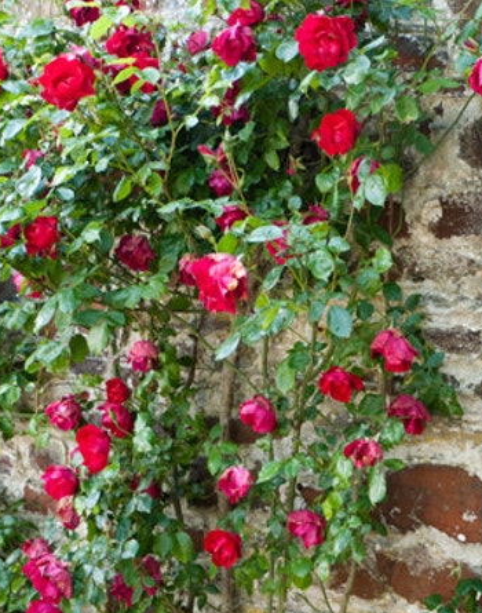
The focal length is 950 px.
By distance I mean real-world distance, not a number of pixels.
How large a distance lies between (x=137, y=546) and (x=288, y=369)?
52cm

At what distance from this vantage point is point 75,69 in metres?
1.64

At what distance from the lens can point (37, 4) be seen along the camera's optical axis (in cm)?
245

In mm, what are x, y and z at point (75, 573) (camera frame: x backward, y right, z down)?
(-1902, -331, 534)

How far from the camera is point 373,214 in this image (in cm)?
175

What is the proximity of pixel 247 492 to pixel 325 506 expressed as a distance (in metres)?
0.22

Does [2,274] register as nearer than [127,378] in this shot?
Yes

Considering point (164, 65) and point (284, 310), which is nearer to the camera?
point (284, 310)

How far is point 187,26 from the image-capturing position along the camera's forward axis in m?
2.02

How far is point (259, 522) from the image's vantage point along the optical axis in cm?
196

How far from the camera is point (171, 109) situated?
184cm

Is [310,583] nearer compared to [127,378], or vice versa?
[310,583]

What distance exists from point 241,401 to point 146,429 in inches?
10.4

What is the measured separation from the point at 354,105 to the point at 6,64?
0.80m

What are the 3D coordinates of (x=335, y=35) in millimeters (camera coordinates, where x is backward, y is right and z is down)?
(-1503, 149, -426)

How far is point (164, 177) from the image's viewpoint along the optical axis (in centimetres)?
187

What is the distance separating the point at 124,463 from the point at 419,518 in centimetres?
62

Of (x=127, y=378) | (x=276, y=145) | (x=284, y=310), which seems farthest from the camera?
(x=127, y=378)

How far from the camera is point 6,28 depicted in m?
2.13

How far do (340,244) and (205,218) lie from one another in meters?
0.42

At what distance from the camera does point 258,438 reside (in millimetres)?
1940

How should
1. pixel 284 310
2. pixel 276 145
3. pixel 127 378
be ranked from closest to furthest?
pixel 284 310, pixel 276 145, pixel 127 378

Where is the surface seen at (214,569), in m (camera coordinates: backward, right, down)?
(-1.86, -0.05, 0.52)
